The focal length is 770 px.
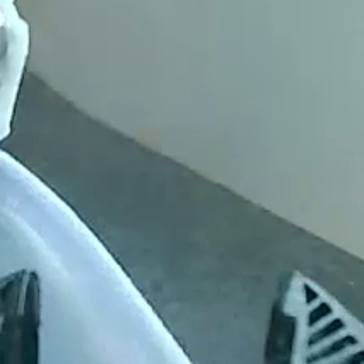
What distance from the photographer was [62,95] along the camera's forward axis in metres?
0.727

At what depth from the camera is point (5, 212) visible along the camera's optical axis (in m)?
0.162

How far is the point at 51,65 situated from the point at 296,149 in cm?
27.4

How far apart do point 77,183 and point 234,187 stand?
5.00 inches

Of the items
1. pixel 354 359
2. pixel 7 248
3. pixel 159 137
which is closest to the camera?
pixel 354 359

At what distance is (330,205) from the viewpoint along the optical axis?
56.5 centimetres

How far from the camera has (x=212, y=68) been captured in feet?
1.980

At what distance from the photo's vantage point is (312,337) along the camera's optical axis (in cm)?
11.2

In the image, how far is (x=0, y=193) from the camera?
0.161 metres

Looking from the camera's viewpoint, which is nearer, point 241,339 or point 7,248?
point 7,248

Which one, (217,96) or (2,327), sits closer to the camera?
(2,327)

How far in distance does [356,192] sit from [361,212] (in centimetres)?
1.5

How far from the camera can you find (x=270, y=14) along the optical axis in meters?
0.557

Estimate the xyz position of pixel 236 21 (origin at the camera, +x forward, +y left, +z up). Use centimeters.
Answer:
(57.8, -4.1, 12.0)

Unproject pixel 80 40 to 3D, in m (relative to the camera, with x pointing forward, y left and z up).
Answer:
(0.692, 0.092, 0.130)

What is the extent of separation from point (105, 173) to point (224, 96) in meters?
0.111

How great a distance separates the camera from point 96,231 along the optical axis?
0.519 metres
